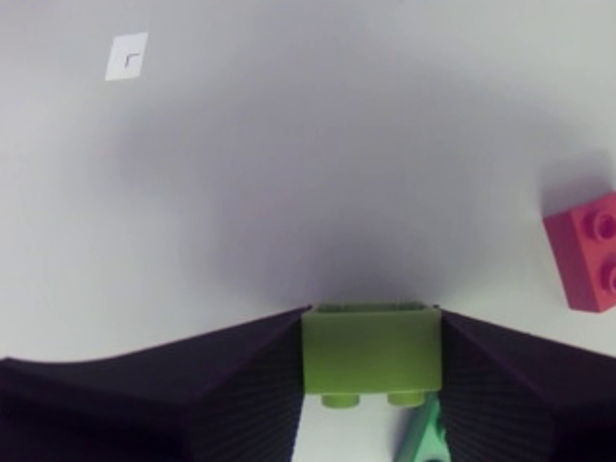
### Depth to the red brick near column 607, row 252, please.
approximately 4.0 in

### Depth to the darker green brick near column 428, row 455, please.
approximately 4.0 in

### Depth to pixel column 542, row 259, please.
approximately 4.8 in

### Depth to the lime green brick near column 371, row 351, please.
approximately 3.5 in

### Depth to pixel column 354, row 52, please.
approximately 5.3 in

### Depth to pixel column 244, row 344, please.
approximately 2.9 in

